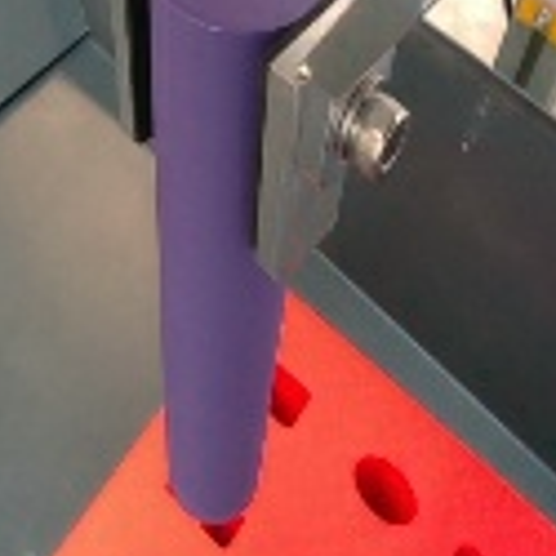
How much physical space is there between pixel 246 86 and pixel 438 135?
29.4 centimetres

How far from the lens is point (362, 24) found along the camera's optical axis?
11.8 cm

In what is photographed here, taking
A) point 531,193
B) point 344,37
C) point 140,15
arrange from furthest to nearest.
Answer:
point 531,193
point 140,15
point 344,37

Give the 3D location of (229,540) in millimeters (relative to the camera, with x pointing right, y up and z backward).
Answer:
(-29, -115, -403)

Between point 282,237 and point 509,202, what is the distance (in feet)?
0.95

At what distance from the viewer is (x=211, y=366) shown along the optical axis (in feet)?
0.59

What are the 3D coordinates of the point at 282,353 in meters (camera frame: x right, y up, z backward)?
(0.002, -0.035, -0.428)

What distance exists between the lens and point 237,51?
0.12 metres

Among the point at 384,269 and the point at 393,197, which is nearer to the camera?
the point at 393,197

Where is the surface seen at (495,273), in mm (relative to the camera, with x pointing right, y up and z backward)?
(127, 2, -428)

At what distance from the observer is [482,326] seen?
45.4 cm

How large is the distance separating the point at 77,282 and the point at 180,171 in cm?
36.9

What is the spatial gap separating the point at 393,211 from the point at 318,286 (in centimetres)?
8.2

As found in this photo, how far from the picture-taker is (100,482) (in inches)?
16.90

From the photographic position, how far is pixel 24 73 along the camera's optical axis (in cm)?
56.0

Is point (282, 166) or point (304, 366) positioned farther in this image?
point (304, 366)

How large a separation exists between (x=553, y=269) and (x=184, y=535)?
0.753ft

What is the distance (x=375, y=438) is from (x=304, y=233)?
28.6 centimetres

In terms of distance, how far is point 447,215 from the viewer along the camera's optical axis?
16.90 inches

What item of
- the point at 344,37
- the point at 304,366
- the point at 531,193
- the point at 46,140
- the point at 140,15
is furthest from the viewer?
the point at 46,140

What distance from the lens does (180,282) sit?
16.6cm

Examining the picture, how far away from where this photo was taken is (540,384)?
0.45 meters

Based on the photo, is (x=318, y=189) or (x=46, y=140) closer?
(x=318, y=189)
